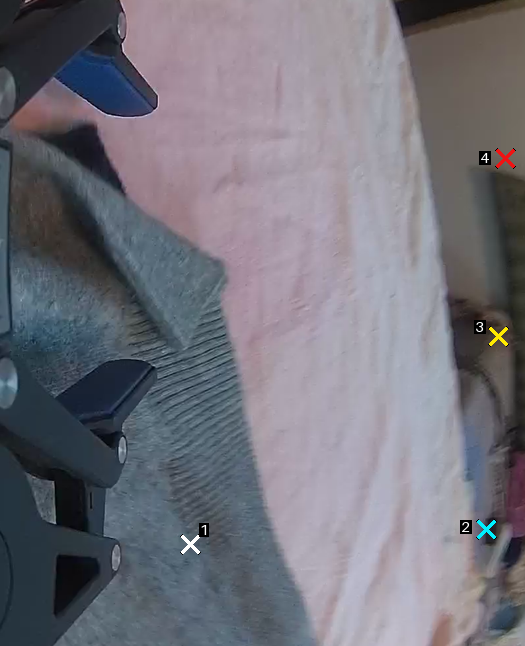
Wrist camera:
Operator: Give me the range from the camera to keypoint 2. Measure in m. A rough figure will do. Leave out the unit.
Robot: 1.05
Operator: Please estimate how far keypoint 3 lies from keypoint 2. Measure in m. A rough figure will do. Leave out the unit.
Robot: 0.50
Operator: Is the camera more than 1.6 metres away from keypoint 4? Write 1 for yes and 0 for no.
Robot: 0
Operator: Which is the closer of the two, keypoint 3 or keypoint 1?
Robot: keypoint 1
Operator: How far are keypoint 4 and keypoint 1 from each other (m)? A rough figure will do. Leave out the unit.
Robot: 1.25
